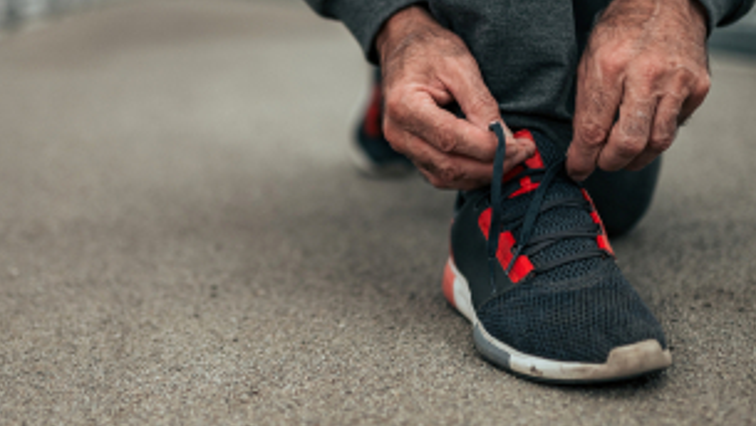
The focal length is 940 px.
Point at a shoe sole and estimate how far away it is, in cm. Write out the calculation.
Position in the image: (549, 367)
Edge pixels: (447, 300), (665, 367)
Apparent size = sqrt((665 - 447)^2 + (367 - 300)^2) = 228 px
True size: about 16.0 cm
Depth = focal length * true size / apparent size = 940 * 16.0 / 228 = 66.0 cm
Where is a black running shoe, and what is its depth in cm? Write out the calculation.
Position in the image: (546, 278)
Edge pixels: (494, 127), (610, 380)
Apparent size = sqrt((610 - 494)^2 + (380 - 127)^2) = 278 px
True size: about 21.3 cm
Depth = focal length * true size / apparent size = 940 * 21.3 / 278 = 72.0 cm
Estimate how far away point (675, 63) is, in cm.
69.6
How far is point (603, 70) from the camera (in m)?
0.705
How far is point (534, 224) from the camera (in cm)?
73.8
